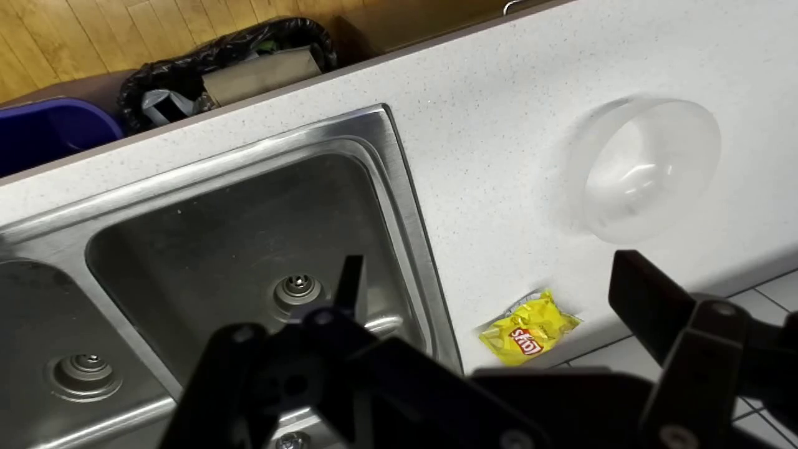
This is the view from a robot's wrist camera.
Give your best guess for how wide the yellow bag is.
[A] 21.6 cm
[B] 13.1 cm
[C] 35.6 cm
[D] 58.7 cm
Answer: B
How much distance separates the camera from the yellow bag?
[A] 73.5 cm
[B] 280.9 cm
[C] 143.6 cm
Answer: A
